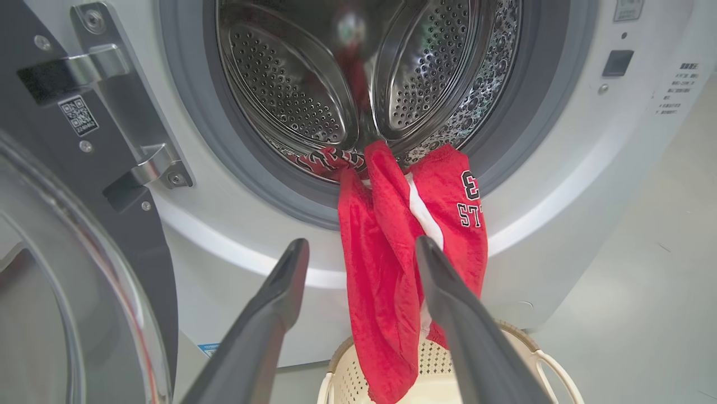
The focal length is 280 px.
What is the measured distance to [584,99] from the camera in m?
0.231

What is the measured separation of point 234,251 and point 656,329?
72.9 centimetres

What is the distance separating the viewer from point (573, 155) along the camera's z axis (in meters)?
0.265

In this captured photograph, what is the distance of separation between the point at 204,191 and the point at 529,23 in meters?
0.316

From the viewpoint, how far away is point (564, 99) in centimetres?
22.6

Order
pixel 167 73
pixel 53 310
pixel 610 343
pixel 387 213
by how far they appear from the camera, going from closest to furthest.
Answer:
pixel 53 310 < pixel 167 73 < pixel 387 213 < pixel 610 343

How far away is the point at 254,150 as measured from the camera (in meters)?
0.241

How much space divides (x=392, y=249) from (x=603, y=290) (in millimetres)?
576

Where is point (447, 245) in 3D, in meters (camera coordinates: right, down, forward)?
(0.088, 0.045, 0.262)

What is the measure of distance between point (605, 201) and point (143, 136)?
0.442m

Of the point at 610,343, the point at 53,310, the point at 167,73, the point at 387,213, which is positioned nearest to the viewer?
the point at 53,310

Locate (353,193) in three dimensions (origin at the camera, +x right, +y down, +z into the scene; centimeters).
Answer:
(-0.3, -0.4, 28.0)

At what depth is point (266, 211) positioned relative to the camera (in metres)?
0.269

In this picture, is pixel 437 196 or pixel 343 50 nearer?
pixel 437 196

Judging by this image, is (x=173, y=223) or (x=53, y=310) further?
(x=173, y=223)

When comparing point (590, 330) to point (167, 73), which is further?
point (590, 330)

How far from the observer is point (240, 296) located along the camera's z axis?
1.021 ft

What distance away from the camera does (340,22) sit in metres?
0.471

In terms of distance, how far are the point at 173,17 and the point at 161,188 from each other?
136mm

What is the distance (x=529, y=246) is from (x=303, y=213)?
262mm

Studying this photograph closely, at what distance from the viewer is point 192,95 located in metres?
0.196

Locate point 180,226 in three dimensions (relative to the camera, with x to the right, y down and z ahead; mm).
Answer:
(-161, 26, 248)

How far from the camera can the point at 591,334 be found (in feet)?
1.554
